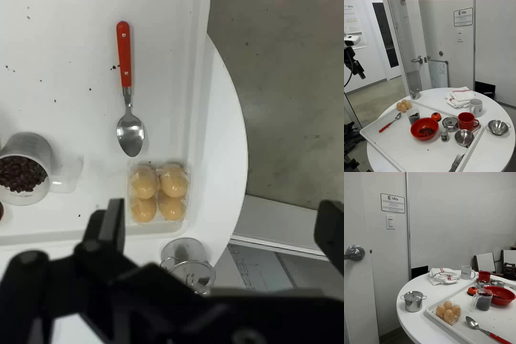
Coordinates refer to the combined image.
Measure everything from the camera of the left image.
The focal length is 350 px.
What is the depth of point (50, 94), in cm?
50.0
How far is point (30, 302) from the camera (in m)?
0.089
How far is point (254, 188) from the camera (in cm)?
165.6
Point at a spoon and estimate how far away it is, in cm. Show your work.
Position in the image: (129, 129)
Edge pixels: (116, 28), (134, 156)
Size in the image = √((134 - 116)² + (156 - 28)²) = 129 px
Real size ≈ 18.9 cm
Depth = focal length × real size / size in the image = 350 × 18.9 / 129 = 51.3 cm
